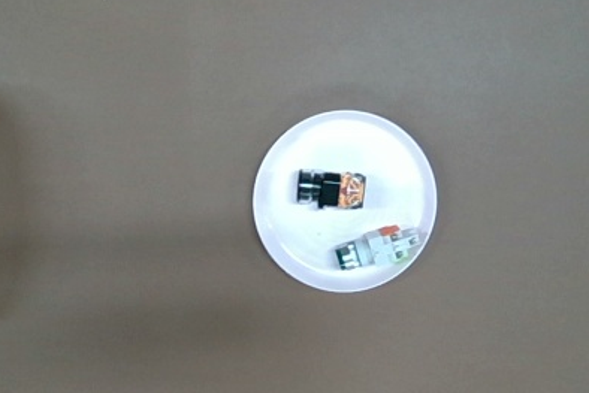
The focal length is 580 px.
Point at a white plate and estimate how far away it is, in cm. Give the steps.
Pixel: (337, 142)
Opposite edges: (253, 201), (437, 201)
Size in the image = 437 - 253 = 184 px
Physical size ≈ 18.7 cm
Depth = focal length * physical size / size in the image = 580 * 18.7 / 184 = 58.9 cm
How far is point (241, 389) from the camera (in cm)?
64.0
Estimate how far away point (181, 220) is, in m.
0.61
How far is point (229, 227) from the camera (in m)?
0.61
